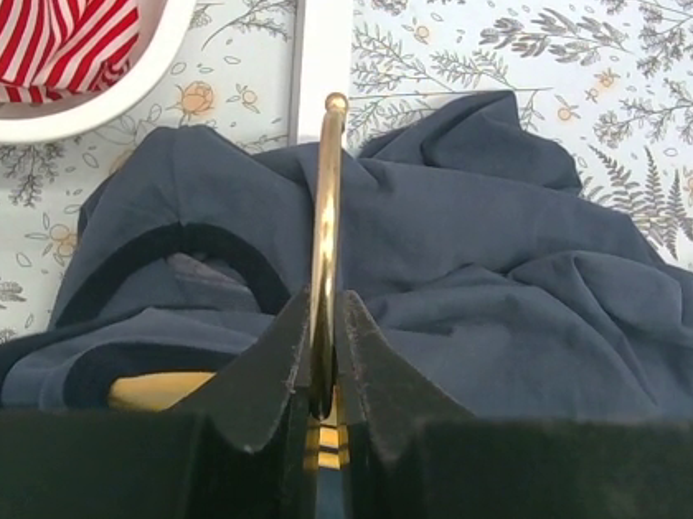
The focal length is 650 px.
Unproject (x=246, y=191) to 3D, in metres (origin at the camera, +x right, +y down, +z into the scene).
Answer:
(-0.050, -0.034, 0.321)

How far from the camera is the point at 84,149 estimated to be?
34.3 centimetres

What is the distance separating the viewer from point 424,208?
0.336 metres

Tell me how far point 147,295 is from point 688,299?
0.290 meters

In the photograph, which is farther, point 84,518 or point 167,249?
point 167,249

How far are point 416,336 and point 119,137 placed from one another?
0.629 feet

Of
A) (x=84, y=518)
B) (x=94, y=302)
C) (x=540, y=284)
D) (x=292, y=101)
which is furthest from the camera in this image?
(x=292, y=101)

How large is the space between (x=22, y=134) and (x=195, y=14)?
148 millimetres

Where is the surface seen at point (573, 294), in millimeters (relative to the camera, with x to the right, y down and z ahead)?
(117, 18, 337)

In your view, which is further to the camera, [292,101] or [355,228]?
[292,101]

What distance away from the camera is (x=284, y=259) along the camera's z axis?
0.324 metres

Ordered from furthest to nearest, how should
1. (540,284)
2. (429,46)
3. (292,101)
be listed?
(429,46) → (292,101) → (540,284)

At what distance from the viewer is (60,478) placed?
32 mm

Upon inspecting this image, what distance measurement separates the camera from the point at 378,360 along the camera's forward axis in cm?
10.1

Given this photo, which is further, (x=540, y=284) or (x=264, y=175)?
(x=540, y=284)

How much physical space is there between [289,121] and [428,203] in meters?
0.097

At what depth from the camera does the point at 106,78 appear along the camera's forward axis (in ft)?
1.013

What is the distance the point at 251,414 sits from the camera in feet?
0.259

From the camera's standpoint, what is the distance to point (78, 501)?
32 mm

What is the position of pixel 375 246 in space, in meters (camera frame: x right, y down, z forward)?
(0.015, -0.007, 0.335)

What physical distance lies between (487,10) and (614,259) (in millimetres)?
181

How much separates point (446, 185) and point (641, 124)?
17.6cm

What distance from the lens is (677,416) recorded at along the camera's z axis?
369 mm
